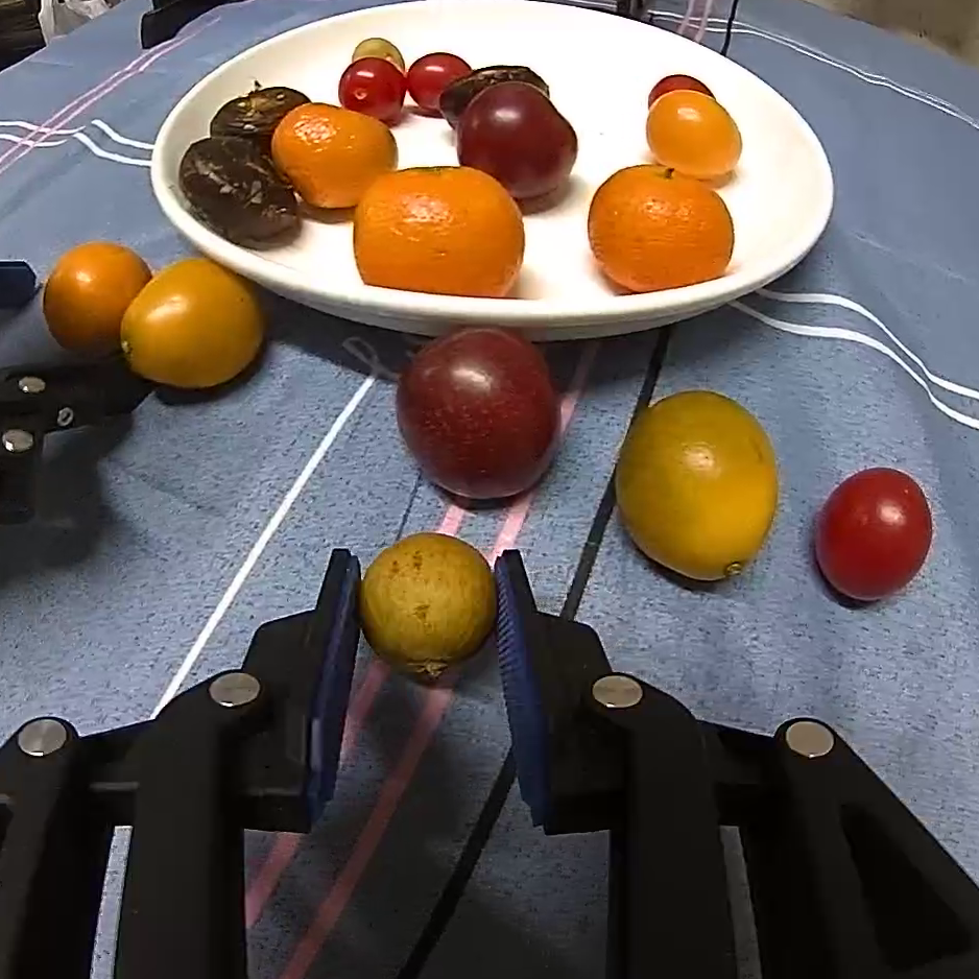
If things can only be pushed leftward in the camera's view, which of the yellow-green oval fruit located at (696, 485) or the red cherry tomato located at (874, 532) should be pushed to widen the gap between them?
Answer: The yellow-green oval fruit.
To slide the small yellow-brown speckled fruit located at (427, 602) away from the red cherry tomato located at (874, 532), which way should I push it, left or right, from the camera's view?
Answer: Left.
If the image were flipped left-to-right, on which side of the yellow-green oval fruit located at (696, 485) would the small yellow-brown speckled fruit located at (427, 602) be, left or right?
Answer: Right.
